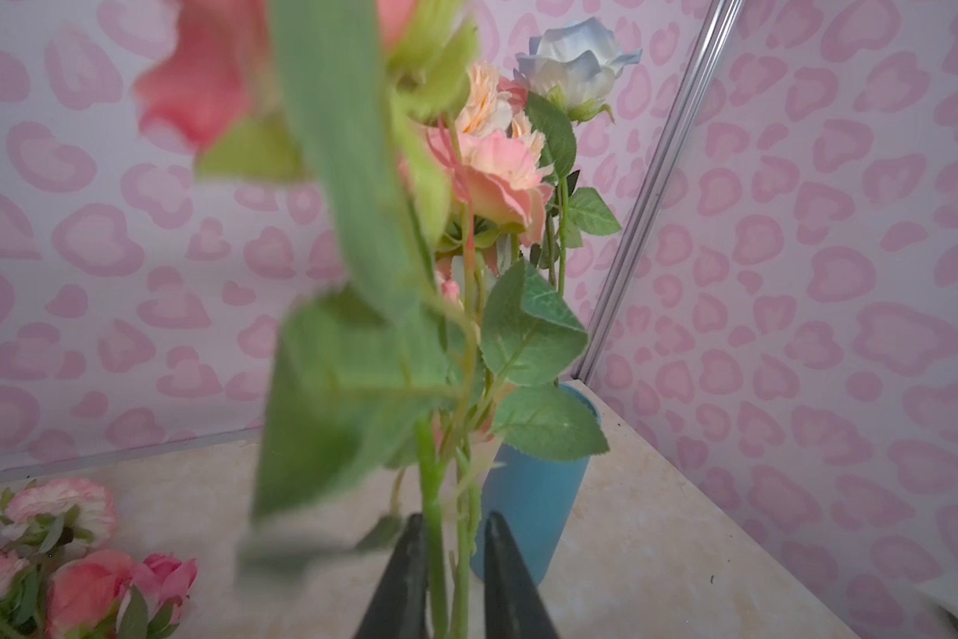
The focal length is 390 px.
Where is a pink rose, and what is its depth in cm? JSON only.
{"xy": [90, 581], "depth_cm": 32.1}
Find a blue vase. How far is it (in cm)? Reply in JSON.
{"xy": [532, 489], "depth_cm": 36.7}
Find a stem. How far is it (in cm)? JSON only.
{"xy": [431, 472], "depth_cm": 9.2}
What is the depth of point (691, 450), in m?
0.701
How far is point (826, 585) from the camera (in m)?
0.548
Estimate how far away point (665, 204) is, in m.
0.723
